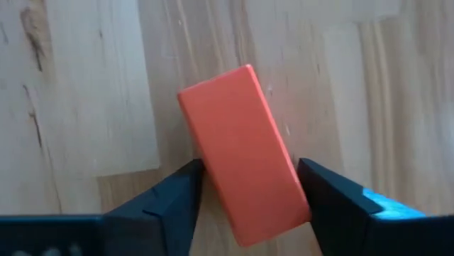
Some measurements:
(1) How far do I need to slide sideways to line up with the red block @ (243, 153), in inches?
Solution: Left by 0.2 inches.
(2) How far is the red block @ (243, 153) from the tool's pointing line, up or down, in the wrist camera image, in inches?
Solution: Up by 0.7 inches.
